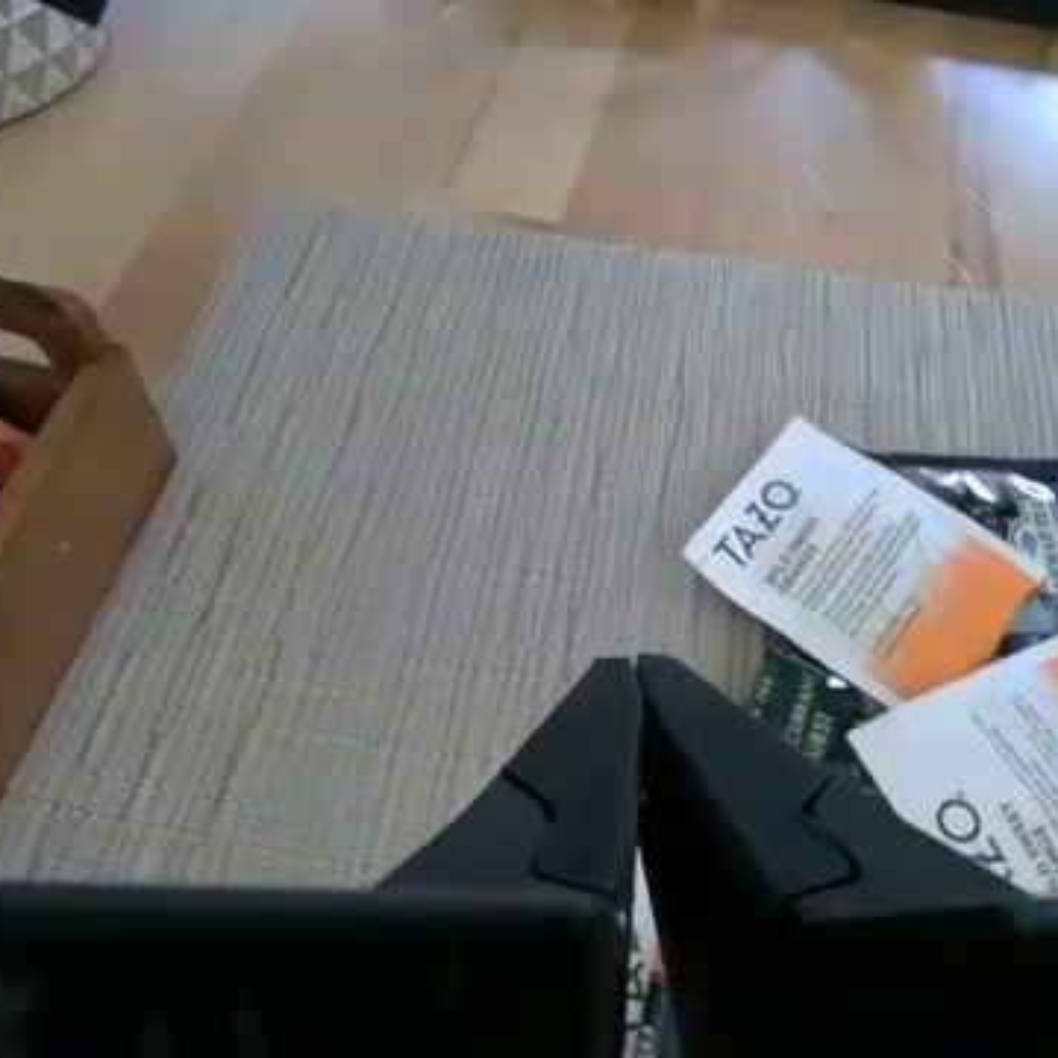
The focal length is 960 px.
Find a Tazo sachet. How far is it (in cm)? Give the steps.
Location: (836, 553)
Edge pixels: (738, 488), (991, 653)
Apparent size = √((991 − 738)² + (653 − 488)²) = 302 px
Physical size ≈ 8.1 cm
Depth = focal length × physical size ÷ apparent size = 960 × 8.1 ÷ 302 = 25.7 cm
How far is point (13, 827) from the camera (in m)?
0.23
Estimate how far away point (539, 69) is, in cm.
40.0
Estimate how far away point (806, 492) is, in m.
0.28
